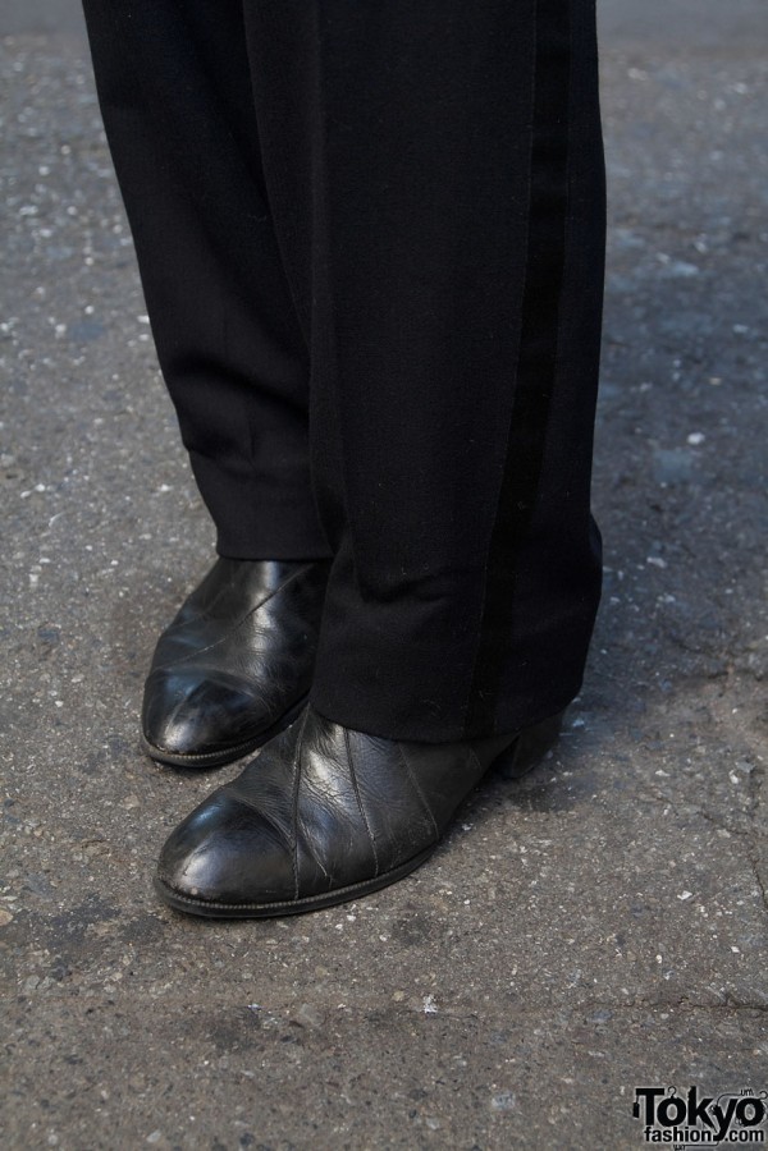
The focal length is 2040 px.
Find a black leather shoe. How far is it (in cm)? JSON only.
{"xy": [324, 819], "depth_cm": 115.1}
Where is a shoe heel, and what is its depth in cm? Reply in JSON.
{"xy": [530, 747], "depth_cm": 122.7}
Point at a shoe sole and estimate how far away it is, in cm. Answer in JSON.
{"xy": [289, 904], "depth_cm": 113.9}
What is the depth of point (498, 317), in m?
1.04
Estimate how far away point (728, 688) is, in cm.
133.8
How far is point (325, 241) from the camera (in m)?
1.03
